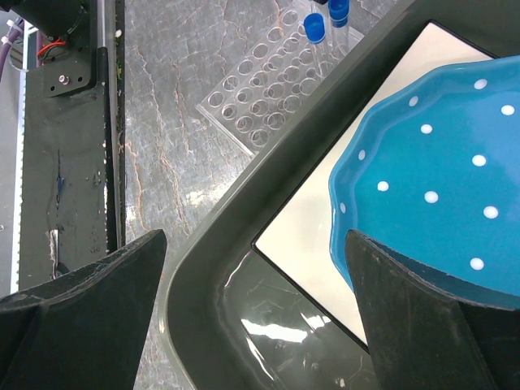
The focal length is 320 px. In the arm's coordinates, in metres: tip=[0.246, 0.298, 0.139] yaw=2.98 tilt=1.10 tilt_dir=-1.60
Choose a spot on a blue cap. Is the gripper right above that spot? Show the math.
Blue cap: at (313, 23)
Where the gripper would land: (285, 249)
Error right in the picture ≈ 0.031 m
Error up in the picture ≈ 0.139 m
Picture right, in the arm's axes = (cos(yaw), sin(yaw)) = (cos(2.98), sin(2.98)) = (-0.987, 0.161)
Picture up, in the arm's axes = (-sin(yaw), cos(yaw)) = (-0.161, -0.987)
Move = error right × picture right + error up × picture up = 0.031 × (-0.987, 0.161) + 0.139 × (-0.161, -0.987) = (-0.053, -0.132) m
Target = tip + move = (0.246, 0.298) + (-0.053, -0.132) = (0.193, 0.166) m
Distance to move = √((-0.053)² + (-0.132)²) = 0.142 m
Lined up (within 0.02 m)? 0.142 ≥ 0.02, so no
